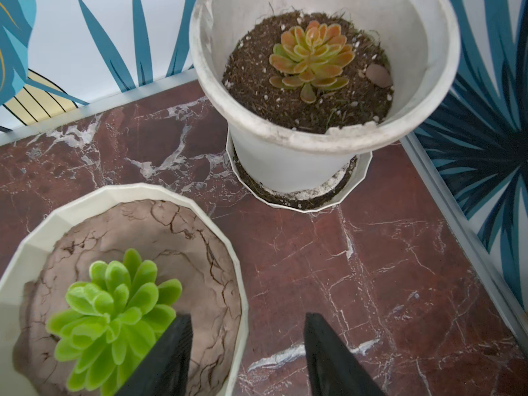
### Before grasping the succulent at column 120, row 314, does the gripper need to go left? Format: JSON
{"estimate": true}

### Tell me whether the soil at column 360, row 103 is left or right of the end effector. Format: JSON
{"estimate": "right"}

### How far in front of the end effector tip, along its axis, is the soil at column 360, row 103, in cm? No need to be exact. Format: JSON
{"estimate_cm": 12}

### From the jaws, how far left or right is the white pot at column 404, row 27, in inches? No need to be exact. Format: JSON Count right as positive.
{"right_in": 5}

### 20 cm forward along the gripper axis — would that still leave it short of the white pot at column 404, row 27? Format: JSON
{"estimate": false}

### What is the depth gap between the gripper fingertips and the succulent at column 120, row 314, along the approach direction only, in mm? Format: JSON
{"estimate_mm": 15}

